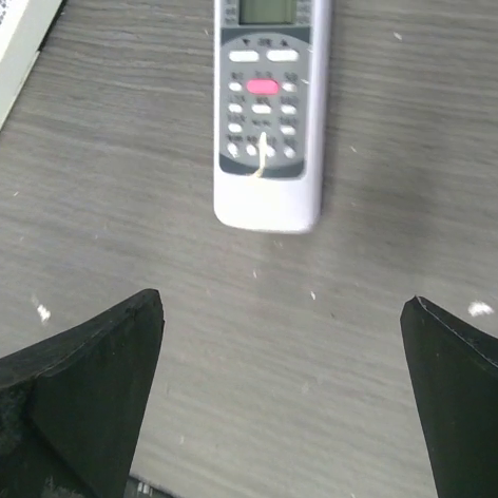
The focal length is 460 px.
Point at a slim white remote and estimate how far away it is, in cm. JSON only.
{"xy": [273, 32], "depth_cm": 20.5}
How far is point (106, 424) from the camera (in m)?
0.10
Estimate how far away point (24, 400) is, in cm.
7.2
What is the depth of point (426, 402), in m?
0.12
